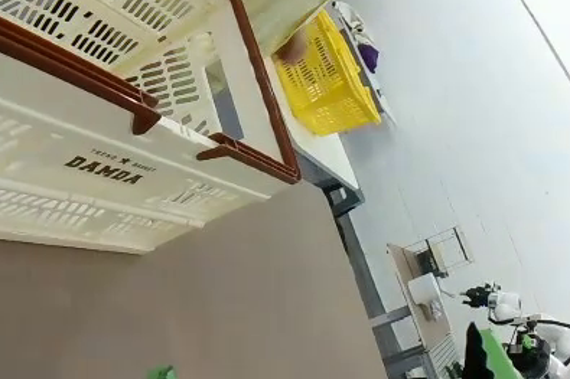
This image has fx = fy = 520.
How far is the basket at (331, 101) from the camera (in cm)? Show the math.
True size ≈ 22.6 cm
Edge pixels: (286, 94), (356, 64)
Size in pixels = √((356 − 286)² + (94 − 64)²) = 76 px
Distance from the camera = focal length × true size ÷ size in pixels = 520 × 22.6 ÷ 76 = 154.6 cm
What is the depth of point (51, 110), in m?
0.260
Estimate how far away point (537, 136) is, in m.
4.072
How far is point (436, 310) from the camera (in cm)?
296.8
